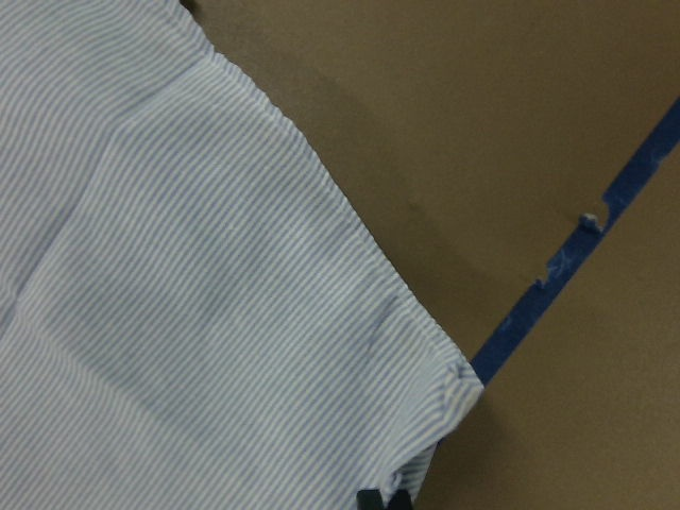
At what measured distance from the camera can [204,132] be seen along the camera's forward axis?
18.3cm

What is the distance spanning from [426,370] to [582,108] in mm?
115

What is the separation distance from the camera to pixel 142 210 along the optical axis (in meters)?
0.18

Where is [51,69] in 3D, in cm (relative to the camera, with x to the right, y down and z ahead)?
(-11.3, -7.2, 19.1)

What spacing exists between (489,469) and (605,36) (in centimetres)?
16.8

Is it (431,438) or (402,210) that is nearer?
(431,438)

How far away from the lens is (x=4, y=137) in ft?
0.63

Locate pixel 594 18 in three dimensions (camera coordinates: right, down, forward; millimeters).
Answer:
(97, -90, 187)

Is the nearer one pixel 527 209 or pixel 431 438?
pixel 431 438

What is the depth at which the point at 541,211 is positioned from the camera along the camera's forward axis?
184 mm

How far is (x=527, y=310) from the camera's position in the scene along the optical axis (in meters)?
0.18

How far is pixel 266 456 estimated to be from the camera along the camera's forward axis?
0.561ft

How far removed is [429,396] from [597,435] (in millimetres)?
70

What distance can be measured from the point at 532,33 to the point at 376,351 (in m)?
0.14

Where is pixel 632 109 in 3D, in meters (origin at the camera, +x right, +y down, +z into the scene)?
(0.109, -0.054, 0.183)

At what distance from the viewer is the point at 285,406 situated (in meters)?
0.17

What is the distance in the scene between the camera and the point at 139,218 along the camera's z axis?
0.18 meters

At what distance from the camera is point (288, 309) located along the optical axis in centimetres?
17.6

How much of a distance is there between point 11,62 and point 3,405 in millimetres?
135

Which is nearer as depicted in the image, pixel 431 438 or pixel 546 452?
pixel 431 438

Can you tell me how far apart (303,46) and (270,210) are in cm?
7.1
